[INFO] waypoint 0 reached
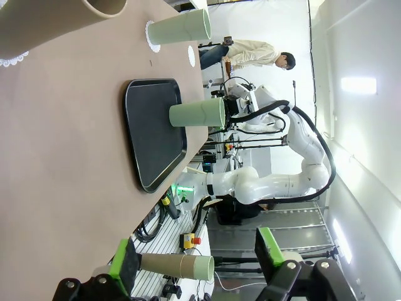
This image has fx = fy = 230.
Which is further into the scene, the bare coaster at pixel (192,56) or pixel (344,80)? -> pixel (344,80)
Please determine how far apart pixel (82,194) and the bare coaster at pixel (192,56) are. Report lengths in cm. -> 83.5 centimetres
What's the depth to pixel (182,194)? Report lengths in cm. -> 105.9 centimetres
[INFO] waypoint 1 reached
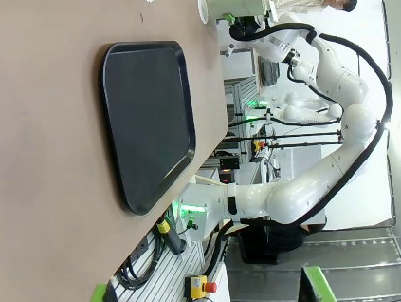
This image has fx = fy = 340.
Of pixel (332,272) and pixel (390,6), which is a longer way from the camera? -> pixel (332,272)
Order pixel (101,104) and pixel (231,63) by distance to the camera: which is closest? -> pixel (101,104)
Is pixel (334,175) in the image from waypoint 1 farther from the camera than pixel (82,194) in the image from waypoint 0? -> yes
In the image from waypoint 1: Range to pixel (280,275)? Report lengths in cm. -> 376.4 centimetres
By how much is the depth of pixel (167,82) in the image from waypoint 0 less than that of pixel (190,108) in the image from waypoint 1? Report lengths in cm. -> 12.1 centimetres
